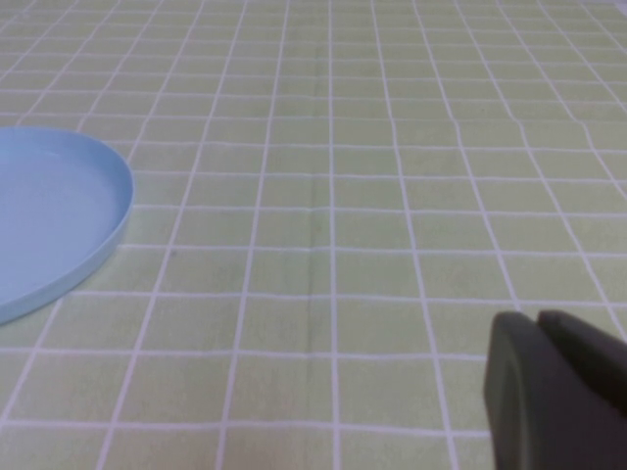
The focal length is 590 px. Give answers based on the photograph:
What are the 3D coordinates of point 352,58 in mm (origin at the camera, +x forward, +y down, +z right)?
(589, -187, 40)

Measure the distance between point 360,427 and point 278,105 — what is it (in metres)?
0.319

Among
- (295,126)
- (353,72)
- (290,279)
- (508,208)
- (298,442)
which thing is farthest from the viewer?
(353,72)

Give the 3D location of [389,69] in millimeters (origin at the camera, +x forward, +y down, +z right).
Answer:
(569, -171, 74)

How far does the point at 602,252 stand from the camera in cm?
36.5

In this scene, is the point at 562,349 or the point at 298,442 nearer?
the point at 562,349

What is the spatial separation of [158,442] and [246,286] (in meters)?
0.103

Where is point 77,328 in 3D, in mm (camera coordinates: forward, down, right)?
(311, 42, -122)

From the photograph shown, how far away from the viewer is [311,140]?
1.526 ft

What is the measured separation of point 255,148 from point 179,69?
0.165 m

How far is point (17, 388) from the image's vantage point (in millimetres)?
282

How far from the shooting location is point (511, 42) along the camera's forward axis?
623 millimetres

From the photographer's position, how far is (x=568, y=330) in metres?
0.107

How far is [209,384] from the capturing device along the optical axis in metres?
0.285

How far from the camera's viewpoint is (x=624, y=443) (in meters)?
0.076

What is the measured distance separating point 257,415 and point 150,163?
0.769 feet

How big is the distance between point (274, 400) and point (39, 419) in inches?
4.15

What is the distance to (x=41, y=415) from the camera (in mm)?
271

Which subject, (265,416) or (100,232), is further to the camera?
(100,232)

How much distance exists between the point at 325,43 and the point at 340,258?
34.0 centimetres

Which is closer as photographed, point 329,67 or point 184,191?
point 184,191

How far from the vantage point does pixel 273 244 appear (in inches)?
14.44

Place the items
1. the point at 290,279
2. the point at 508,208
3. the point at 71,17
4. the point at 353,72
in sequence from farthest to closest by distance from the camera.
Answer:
the point at 71,17, the point at 353,72, the point at 508,208, the point at 290,279
